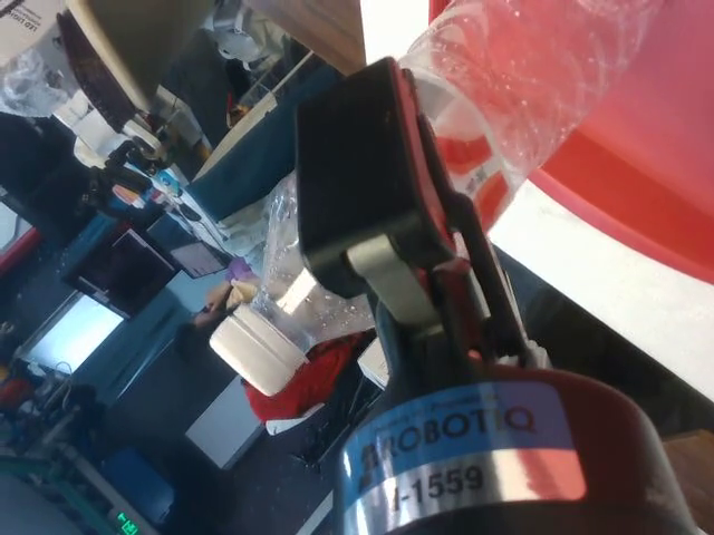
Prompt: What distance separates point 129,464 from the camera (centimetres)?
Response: About 457.3 centimetres

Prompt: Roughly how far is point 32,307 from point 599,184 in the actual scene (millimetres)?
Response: About 5223 millimetres

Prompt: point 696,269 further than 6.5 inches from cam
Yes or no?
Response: Yes

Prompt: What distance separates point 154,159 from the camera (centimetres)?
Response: About 203.1 centimetres

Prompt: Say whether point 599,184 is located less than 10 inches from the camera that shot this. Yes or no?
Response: No

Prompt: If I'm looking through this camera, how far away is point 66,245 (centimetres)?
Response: About 269.1 centimetres

